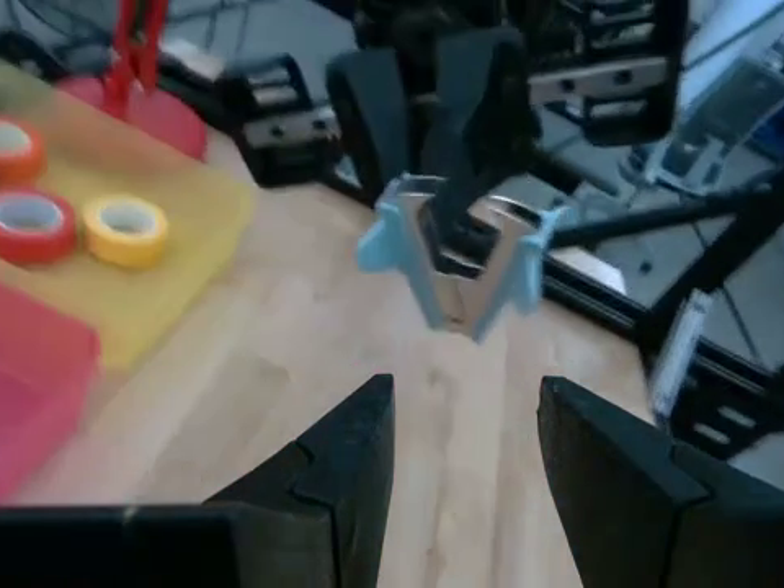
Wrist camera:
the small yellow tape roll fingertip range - 40.7 centimeters
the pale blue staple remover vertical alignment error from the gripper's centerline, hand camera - up 0.2 centimeters
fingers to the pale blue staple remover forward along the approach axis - 4.9 centimeters
